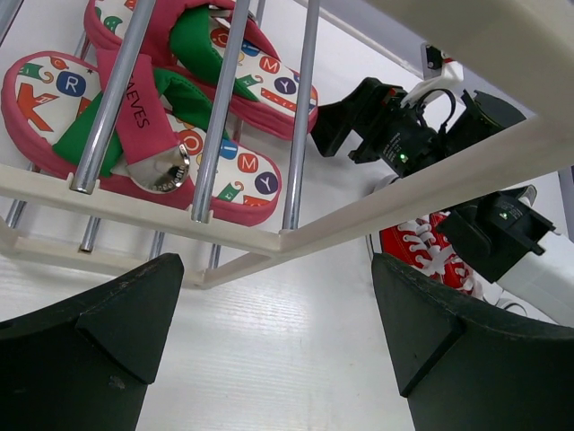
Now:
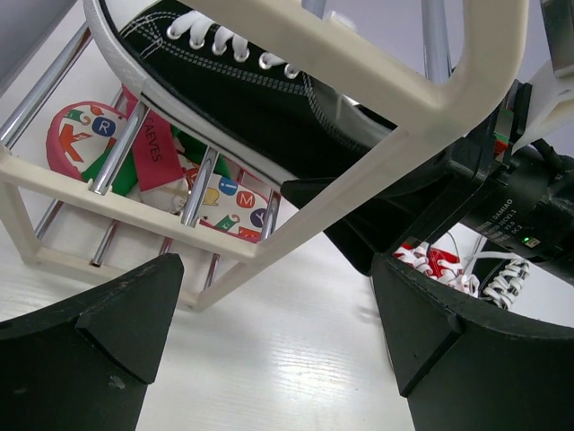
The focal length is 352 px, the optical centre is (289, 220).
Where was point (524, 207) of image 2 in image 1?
moved
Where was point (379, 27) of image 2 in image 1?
out of view
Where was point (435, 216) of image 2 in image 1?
moved
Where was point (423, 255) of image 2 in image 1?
[426, 221]
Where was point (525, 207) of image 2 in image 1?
moved
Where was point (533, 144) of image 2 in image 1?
moved
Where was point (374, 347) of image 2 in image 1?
[370, 318]
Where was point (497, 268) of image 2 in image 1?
hidden
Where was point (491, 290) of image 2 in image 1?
hidden
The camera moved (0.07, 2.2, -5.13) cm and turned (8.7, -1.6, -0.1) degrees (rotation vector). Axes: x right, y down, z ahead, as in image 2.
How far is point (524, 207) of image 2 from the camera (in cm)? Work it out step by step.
Same point in image 1: it moved, so can't triangulate
Estimated depth ≈ 18.4 cm
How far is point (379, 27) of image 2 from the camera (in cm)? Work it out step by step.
Same point in image 1: out of view, so can't triangulate
Estimated depth ≈ 59.3 cm
